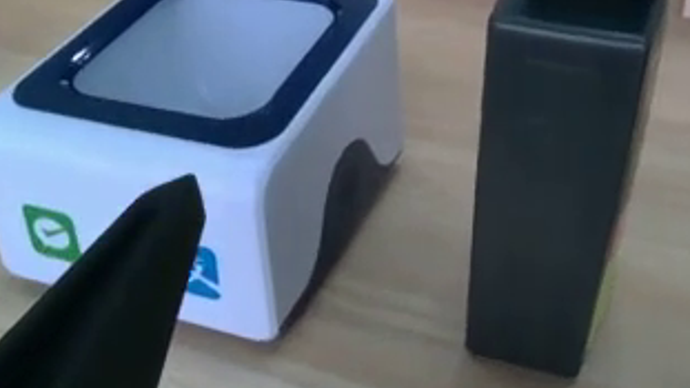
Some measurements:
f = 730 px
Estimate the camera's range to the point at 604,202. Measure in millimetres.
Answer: ~153 millimeters
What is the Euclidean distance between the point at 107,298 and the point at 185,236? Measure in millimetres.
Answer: ~21 millimeters
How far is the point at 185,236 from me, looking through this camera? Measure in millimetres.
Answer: ~112 millimeters
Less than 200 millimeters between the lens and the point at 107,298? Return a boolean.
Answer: true
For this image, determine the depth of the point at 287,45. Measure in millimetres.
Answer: ~225 millimeters
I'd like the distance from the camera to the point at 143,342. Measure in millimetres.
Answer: ~98 millimeters
